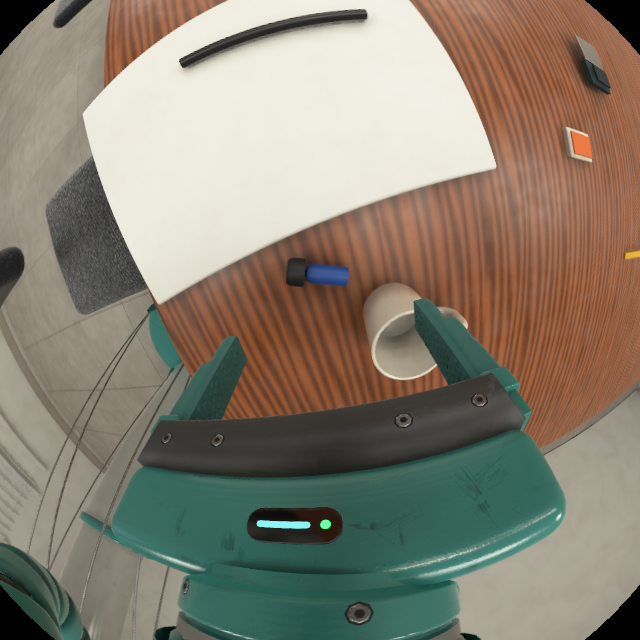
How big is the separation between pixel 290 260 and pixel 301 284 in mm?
28

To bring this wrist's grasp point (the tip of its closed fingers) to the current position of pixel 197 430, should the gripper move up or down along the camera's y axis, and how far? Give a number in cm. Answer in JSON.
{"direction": "down", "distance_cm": 2.6}

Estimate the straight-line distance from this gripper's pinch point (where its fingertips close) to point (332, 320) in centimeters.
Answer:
16.4

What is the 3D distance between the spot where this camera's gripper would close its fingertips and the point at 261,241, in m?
0.159

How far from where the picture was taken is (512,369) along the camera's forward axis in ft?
1.150

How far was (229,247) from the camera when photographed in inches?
10.43

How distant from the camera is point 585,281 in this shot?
26.8cm

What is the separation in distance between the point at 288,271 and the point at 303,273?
0.052 ft

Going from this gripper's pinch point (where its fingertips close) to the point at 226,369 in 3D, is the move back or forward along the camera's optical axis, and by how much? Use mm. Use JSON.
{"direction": "back", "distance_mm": 21}

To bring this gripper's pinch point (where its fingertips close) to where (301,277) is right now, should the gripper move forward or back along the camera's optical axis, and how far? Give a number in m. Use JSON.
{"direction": "forward", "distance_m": 0.107}

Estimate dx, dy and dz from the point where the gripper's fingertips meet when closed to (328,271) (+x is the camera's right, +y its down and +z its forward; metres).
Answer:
(0.006, -0.060, 0.113)

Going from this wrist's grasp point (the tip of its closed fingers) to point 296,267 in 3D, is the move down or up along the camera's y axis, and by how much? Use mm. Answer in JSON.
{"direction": "up", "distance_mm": 62}

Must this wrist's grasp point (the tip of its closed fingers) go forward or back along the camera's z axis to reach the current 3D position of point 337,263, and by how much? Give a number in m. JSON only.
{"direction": "forward", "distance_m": 0.131}

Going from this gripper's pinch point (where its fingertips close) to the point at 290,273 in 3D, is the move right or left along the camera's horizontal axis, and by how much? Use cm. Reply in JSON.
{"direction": "left", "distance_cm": 3.4}

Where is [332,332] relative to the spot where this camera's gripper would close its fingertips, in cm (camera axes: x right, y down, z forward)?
(1.3, 0.9, 17.1)

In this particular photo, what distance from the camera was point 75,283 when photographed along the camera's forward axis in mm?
505

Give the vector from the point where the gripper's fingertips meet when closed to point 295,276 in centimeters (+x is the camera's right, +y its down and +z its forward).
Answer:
(-2.9, -5.3, 10.6)

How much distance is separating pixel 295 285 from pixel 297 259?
1.11 inches

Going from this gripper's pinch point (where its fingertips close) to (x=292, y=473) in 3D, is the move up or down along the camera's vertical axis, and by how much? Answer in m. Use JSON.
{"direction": "down", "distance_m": 0.027}

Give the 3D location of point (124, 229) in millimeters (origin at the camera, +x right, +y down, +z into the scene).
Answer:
(-264, -122, 250)
